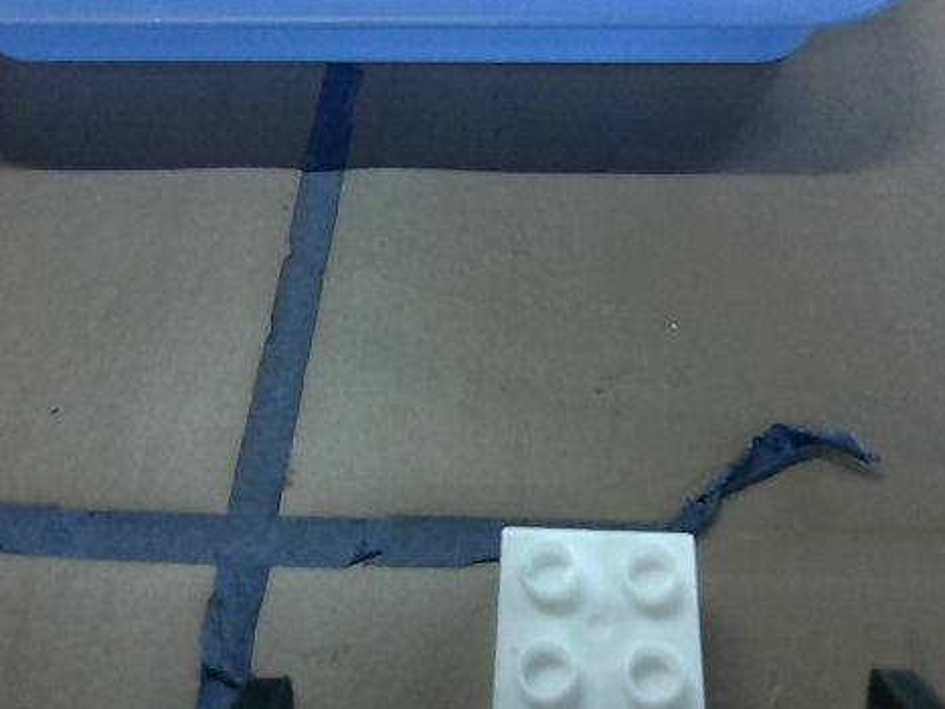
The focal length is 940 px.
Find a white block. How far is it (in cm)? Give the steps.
Pixel: (597, 671)
Edge pixels: (496, 639), (698, 647)
Span in the image = √((698 - 496)² + (647 - 639)²) = 202 px
Actual span ≈ 3.1 cm
Distance = focal length · actual span / span in the image = 940 · 3.1 / 202 = 14.4 cm
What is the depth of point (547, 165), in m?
0.23
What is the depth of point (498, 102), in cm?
24.2
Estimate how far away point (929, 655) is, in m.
0.16
